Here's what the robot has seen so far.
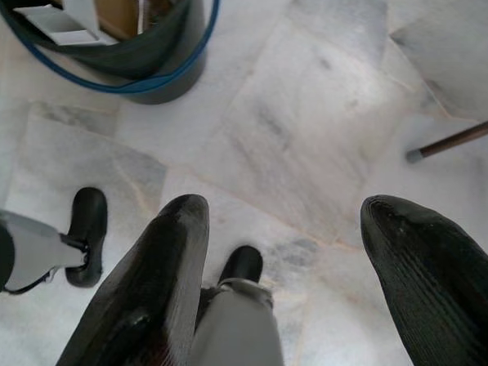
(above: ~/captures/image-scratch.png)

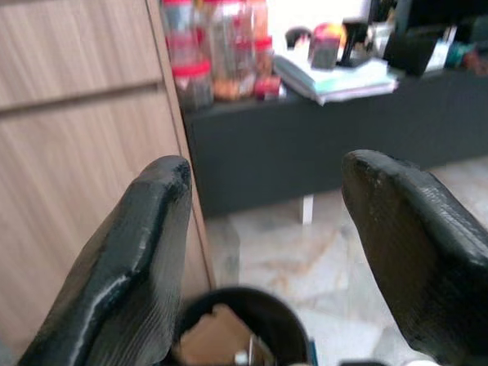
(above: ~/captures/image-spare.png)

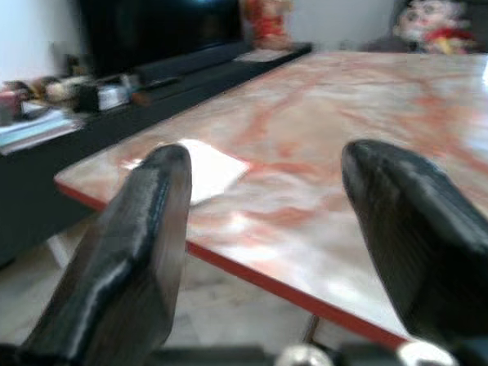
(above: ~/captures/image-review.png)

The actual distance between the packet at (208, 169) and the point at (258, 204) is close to 74 mm.
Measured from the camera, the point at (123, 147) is 482 mm away.
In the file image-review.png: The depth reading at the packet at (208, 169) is 369 mm.
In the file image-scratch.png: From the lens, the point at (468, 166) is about 673 mm away.
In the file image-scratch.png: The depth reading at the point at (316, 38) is 683 mm.
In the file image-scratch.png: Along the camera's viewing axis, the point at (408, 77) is 680 mm out.
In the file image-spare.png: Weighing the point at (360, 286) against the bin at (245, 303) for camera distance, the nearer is the bin at (245, 303).
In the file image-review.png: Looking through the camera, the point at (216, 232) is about 297 mm away.
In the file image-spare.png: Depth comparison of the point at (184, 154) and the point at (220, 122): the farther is the point at (220, 122).
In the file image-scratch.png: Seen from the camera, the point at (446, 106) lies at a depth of 678 mm.
